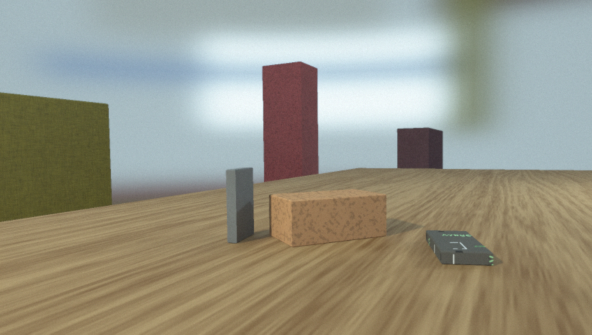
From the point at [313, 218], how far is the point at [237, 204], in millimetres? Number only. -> 64
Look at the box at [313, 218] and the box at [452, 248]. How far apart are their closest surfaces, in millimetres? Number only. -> 34
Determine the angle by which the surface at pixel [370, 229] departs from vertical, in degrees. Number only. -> 0
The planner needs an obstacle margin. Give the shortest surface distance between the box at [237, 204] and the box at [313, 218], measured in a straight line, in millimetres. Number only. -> 15
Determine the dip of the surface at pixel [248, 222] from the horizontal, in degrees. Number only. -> 90
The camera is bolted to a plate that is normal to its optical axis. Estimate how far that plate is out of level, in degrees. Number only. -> 87
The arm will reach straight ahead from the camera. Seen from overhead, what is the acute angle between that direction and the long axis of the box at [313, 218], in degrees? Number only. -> 66
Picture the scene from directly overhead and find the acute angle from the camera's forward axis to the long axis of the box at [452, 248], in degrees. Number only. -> 10
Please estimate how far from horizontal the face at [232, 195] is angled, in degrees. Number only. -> 90
